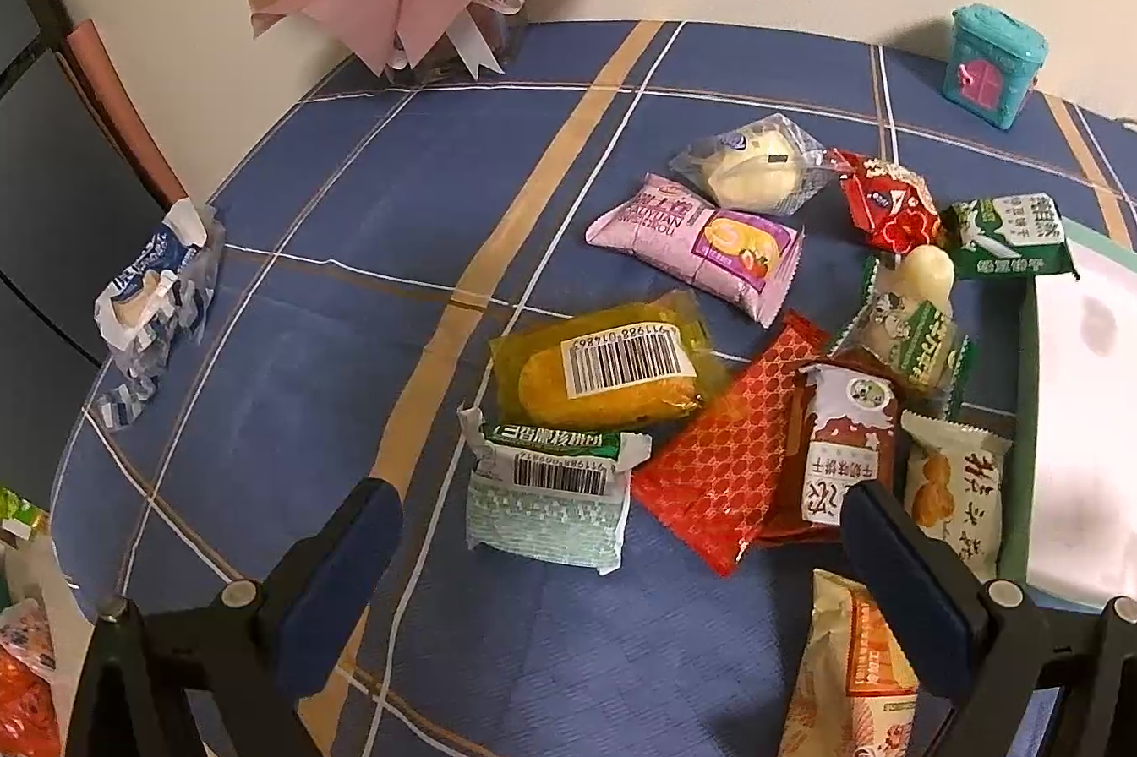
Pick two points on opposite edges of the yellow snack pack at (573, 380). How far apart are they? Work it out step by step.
Real span ≈ 9.5 cm
Opposite edges: (498, 400), (710, 345)
Apparent span = √((710 − 498)² + (400 − 345)²) = 219 px
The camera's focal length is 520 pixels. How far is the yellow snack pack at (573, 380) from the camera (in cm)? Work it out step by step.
Distance from the camera = focal length × real span ÷ apparent span = 520 × 9.5 ÷ 219 = 22.6 cm
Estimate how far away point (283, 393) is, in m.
0.27
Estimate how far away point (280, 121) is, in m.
0.50
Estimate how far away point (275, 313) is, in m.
0.31
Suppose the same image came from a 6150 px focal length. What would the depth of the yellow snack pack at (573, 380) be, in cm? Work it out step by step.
Distance from the camera = focal length × real span ÷ apparent span = 6150 × 9.5 ÷ 219 = 266.8 cm
